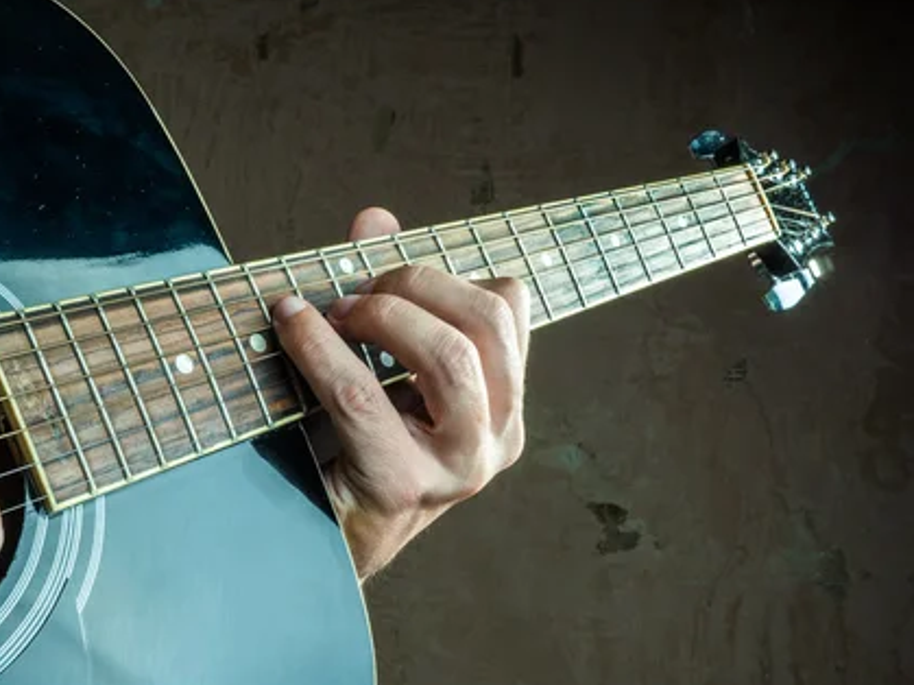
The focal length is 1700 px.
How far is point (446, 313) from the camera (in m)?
0.62
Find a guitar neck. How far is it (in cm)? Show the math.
Pixel: (230, 350)
Endpoints: (7, 415), (760, 193)
Size in pixels = sqrt((760 - 7)**2 + (415 - 193)**2) = 785 px
True size ~ 26.8 cm
Distance from the camera = focal length * true size / size in pixels = 1700 * 26.8 / 785 = 58.0 cm
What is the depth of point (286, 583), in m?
0.58
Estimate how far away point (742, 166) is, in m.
0.77
